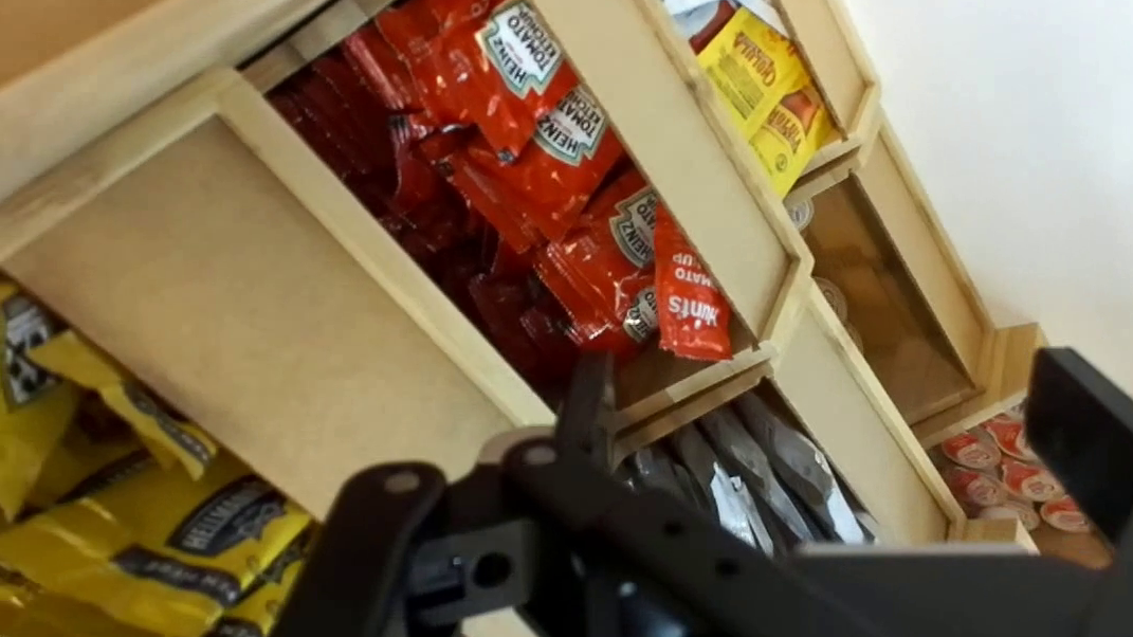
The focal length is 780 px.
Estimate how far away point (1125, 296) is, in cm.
40.0
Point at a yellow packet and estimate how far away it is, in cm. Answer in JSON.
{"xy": [752, 73], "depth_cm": 30.5}
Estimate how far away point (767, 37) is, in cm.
31.1
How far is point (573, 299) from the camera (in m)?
0.258
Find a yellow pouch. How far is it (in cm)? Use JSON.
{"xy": [170, 539], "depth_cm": 11.5}
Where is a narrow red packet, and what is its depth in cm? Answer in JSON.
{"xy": [689, 296], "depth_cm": 24.3}
